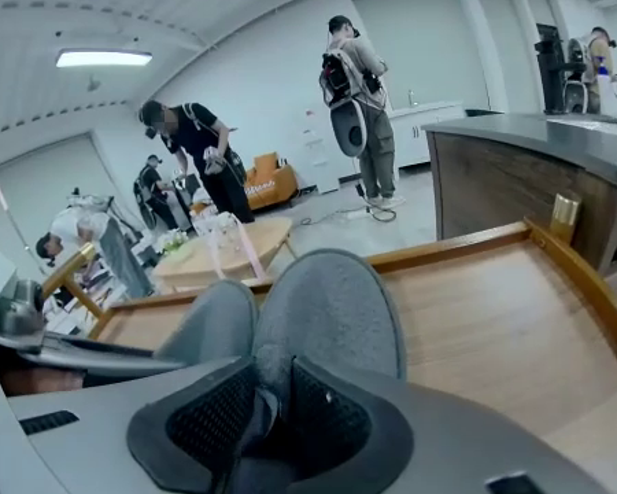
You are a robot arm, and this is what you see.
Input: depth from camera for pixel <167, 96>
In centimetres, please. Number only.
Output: 261.6
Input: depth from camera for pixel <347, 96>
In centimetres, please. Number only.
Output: 145.8
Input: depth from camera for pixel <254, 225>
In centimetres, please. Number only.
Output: 113.9
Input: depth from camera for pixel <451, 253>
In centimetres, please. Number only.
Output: 17.0
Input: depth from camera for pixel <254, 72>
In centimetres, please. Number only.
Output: 239.7
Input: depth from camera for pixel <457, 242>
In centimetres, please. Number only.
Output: 17.2
